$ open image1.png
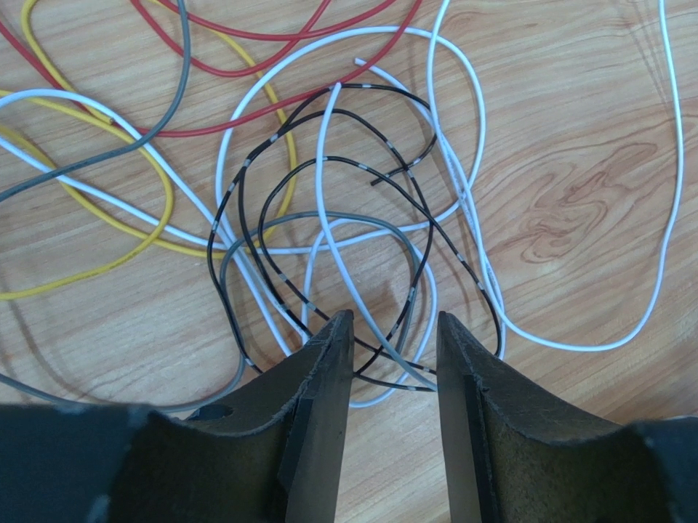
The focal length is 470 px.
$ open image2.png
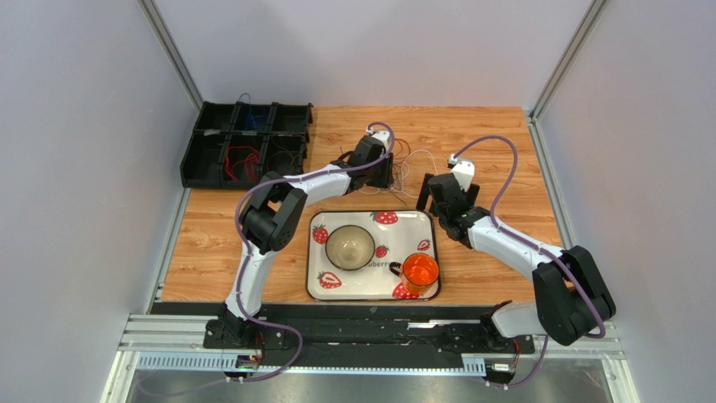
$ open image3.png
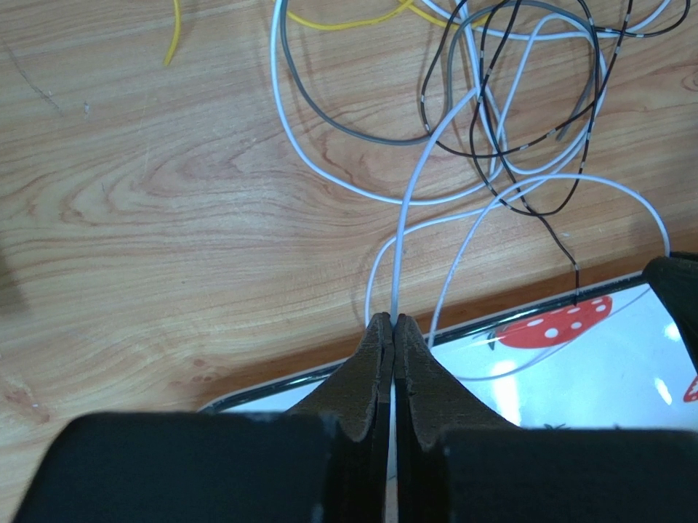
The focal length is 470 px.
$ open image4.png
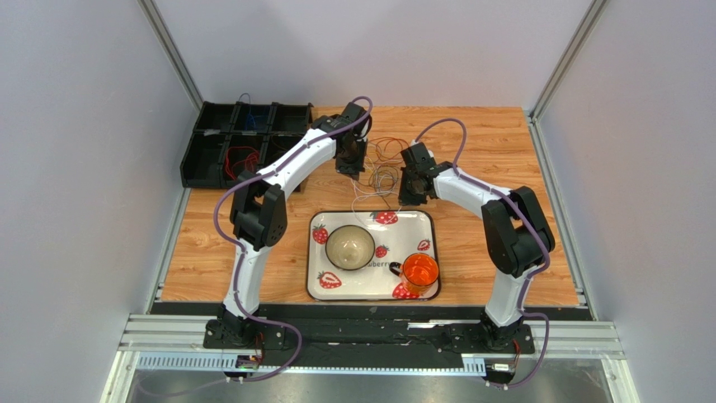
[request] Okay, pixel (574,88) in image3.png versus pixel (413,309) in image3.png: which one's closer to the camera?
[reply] pixel (574,88) in image3.png
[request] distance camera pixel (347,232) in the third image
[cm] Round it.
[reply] 23
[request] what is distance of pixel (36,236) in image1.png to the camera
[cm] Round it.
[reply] 15
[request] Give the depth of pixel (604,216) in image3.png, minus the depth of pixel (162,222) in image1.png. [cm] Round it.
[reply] 8
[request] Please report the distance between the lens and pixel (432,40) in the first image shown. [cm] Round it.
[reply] 17
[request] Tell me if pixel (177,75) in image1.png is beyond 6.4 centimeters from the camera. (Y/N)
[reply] Y
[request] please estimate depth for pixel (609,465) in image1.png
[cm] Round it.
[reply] 3
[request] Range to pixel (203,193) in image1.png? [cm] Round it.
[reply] 16
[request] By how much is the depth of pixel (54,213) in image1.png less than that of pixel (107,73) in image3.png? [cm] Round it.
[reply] 4
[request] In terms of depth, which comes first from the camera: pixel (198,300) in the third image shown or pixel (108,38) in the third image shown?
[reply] pixel (108,38) in the third image shown
